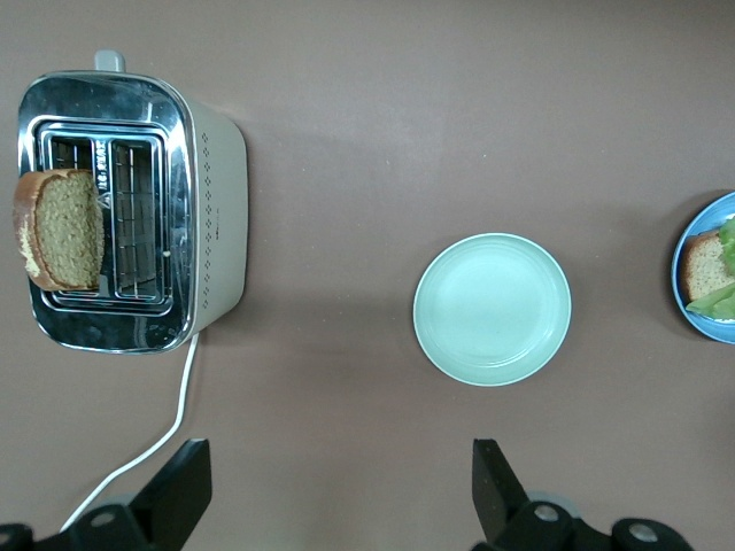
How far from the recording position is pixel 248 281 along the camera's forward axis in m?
0.581

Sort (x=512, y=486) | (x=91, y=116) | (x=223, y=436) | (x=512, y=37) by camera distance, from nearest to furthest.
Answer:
1. (x=512, y=486)
2. (x=91, y=116)
3. (x=512, y=37)
4. (x=223, y=436)

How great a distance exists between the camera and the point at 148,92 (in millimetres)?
370

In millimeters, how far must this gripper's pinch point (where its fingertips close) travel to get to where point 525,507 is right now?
74

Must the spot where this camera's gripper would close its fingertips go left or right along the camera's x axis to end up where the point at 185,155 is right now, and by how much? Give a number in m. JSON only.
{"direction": "left", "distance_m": 0.150}

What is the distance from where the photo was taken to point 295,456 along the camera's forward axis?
2.036 ft

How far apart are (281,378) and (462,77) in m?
0.449

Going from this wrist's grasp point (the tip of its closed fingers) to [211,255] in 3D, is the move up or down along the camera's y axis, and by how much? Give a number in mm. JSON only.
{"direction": "up", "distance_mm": 87}

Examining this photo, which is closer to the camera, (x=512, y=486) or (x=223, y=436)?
(x=512, y=486)

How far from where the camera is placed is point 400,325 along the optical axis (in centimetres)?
58.9

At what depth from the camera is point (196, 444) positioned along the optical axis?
0.469 feet

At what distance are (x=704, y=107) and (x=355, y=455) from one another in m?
0.631

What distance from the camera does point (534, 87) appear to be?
0.538 meters

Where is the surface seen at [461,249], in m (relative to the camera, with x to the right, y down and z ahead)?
(0.113, -0.039, 0.561)

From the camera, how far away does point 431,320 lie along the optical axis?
0.576 metres

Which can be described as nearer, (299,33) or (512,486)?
(512,486)

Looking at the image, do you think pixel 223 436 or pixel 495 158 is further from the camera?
pixel 223 436

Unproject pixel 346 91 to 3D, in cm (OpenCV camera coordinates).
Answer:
(-3.1, -23.2, 54.2)

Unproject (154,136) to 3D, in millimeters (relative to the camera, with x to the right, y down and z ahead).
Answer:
(-184, -123, 376)

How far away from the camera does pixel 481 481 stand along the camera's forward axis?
13.7 centimetres

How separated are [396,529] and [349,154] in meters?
0.527

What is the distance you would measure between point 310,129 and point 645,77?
41.3cm

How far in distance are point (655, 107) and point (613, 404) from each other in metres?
0.387

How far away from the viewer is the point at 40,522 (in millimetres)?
642

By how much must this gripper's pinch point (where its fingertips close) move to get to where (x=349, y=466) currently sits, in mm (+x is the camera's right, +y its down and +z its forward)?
(-20, 199, 458)

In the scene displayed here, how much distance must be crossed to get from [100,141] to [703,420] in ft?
2.580

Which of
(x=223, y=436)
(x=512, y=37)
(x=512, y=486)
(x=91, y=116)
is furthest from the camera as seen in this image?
(x=223, y=436)
